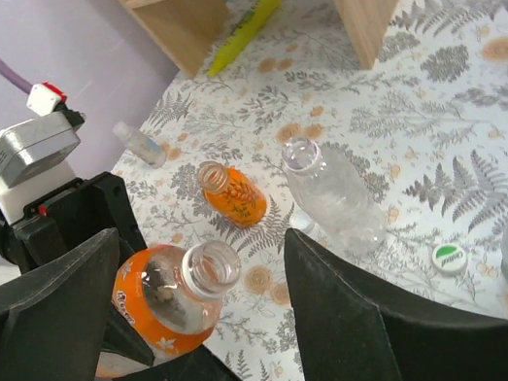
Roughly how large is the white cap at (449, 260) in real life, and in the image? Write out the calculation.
Actual span ~ 3.3 cm
Opposite edges: (449, 243), (449, 275)
Span in the image = 275 - 243 = 32 px
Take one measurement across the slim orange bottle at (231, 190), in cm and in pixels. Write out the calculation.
Actual span ~ 6.0 cm
Opposite edges: (214, 207), (245, 177)
Span in the image = sqrt((245 - 214)**2 + (207 - 177)**2) = 43 px
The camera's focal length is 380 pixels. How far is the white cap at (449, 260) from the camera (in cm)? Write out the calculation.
Depth = focal length * actual span / span in the image = 380 * 3.3 / 32 = 39.2 cm
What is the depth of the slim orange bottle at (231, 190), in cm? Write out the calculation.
Depth = focal length * actual span / span in the image = 380 * 6.0 / 43 = 53.0 cm
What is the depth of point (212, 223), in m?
0.611
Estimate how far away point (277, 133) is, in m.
0.623
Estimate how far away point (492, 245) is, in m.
0.385
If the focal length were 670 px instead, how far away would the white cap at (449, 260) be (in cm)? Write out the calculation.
Depth = focal length * actual span / span in the image = 670 * 3.3 / 32 = 69.1 cm
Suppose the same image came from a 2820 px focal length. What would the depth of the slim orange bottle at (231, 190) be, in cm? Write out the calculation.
Depth = focal length * actual span / span in the image = 2820 * 6.0 / 43 = 393.5 cm
